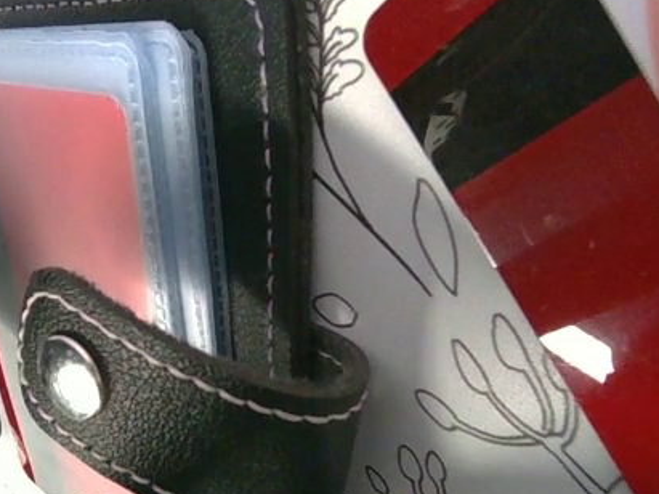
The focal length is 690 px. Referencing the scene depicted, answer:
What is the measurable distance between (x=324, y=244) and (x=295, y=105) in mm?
16

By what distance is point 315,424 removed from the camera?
2.63 inches

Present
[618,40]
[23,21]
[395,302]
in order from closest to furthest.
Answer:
1. [618,40]
2. [395,302]
3. [23,21]

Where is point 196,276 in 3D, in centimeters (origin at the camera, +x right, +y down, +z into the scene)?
(-1.7, 0.4, 8.4)

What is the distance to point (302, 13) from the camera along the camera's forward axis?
71mm

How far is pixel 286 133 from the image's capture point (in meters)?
0.07

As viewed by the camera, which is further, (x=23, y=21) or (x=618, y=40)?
(x=23, y=21)

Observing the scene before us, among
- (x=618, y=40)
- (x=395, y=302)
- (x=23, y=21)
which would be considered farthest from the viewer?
(x=23, y=21)

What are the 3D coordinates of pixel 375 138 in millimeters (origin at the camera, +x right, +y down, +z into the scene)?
(4, -11, 71)

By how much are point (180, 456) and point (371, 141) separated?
0.04 metres

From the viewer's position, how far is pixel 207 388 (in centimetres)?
6.6

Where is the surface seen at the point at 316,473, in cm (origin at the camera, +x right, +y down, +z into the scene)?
(-0.1, 2.3, 6.9)

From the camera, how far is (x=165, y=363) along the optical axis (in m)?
0.07

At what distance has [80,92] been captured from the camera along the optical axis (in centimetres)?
8.3

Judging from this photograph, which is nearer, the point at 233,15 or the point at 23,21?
the point at 233,15

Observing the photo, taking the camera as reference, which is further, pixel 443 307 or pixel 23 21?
pixel 23 21

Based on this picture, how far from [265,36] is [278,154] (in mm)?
12

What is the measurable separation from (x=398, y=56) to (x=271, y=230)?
0.078 ft

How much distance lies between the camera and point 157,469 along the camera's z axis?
7.1cm

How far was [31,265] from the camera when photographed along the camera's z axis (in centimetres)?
10.4

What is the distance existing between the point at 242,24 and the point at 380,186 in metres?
0.02

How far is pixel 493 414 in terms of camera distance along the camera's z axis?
0.07 m

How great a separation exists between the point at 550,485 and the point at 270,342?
0.03 metres
